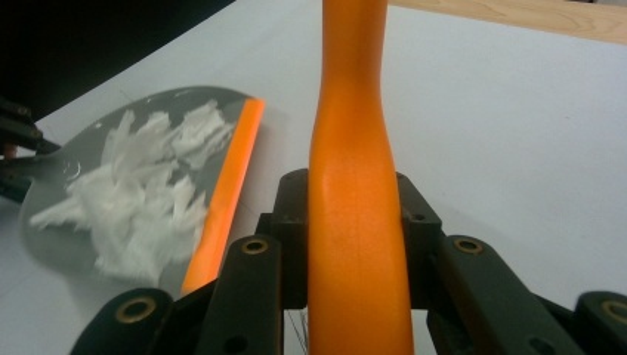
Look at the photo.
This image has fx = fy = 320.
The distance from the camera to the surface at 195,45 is 44cm.
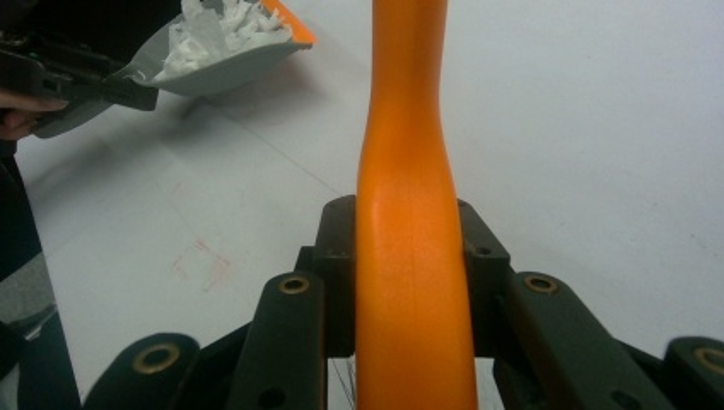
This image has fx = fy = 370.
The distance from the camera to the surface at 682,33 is 26cm.
